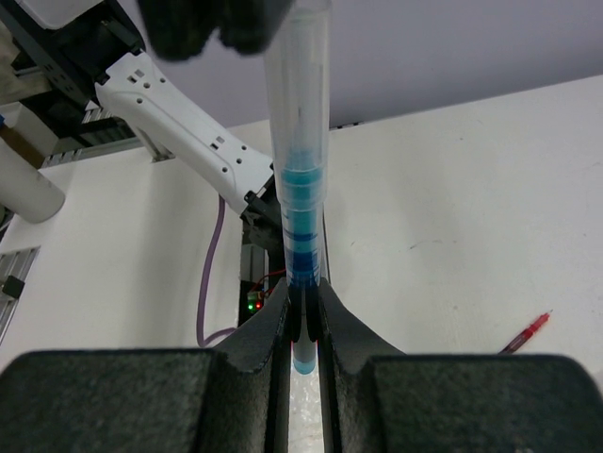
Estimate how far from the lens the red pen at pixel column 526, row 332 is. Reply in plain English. The red pen at pixel column 526, row 332 is at a depth of 40.5 cm.
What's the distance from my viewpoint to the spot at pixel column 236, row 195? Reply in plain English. In camera coordinates, the spot at pixel column 236, row 195 has a depth of 39.3 cm.
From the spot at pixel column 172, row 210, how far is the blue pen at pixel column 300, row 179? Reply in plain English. The direct distance between the spot at pixel column 172, row 210 and the blue pen at pixel column 300, row 179 works out to 58.4 cm.
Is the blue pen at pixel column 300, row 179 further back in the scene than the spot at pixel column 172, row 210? No
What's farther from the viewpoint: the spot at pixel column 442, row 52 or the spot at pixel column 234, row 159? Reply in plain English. Ranking the spot at pixel column 442, row 52 and the spot at pixel column 234, row 159 by depth, the farther comes out as the spot at pixel column 442, row 52.
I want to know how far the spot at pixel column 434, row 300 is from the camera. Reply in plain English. The spot at pixel column 434, row 300 sits 45.1 cm from the camera.
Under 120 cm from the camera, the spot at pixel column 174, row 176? Yes
